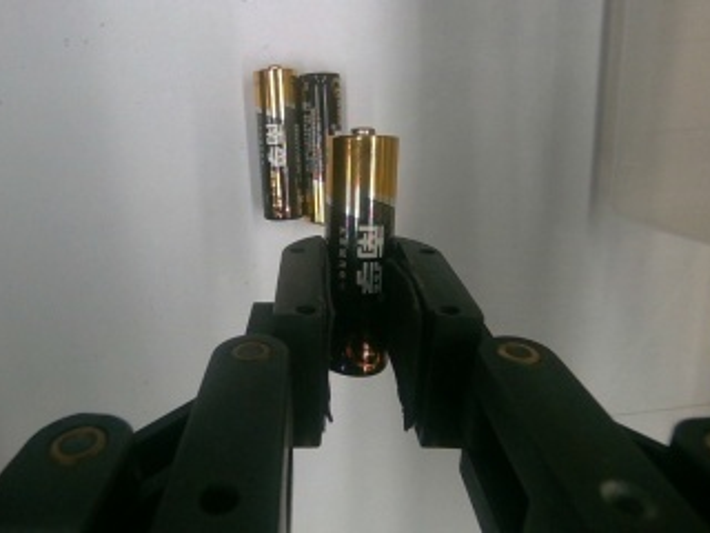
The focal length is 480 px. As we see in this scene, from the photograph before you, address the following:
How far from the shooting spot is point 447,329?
0.07 metres

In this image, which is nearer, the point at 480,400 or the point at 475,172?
the point at 480,400

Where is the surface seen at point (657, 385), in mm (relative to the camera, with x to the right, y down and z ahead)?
(131, 51, 218)

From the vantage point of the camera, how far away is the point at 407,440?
8.23 inches

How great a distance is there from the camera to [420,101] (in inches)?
6.81

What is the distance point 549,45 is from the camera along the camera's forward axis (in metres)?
0.17

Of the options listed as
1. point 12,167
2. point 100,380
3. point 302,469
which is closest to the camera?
point 12,167

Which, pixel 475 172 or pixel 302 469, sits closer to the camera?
pixel 475 172

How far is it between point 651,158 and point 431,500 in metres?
0.17

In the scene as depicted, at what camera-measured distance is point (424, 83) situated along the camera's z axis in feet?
0.56

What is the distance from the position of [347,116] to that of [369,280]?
97mm

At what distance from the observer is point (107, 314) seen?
175 mm

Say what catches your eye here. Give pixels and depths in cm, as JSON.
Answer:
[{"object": "gold-and-black battery", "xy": [360, 212], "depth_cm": 8.7}]

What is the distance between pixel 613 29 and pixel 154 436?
0.20m

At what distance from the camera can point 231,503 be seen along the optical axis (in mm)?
47

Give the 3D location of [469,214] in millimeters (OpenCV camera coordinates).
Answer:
(43, -20, 187)

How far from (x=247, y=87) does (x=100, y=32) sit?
50 mm

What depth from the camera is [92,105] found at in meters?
0.16
